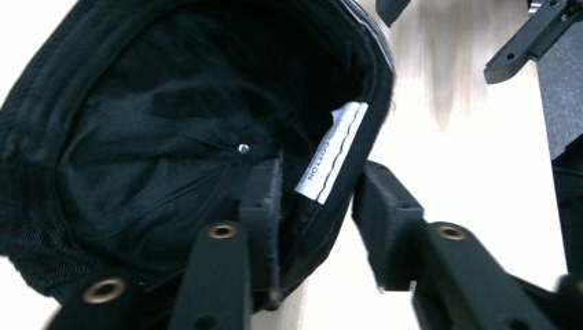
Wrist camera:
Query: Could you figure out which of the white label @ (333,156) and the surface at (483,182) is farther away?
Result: the surface at (483,182)
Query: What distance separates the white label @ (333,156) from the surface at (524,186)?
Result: ~16 cm
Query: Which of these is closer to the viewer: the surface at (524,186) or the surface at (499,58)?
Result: the surface at (499,58)
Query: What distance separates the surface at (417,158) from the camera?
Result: ~19 cm
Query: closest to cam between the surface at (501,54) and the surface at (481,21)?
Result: the surface at (501,54)
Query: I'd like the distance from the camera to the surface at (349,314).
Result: ~16 cm
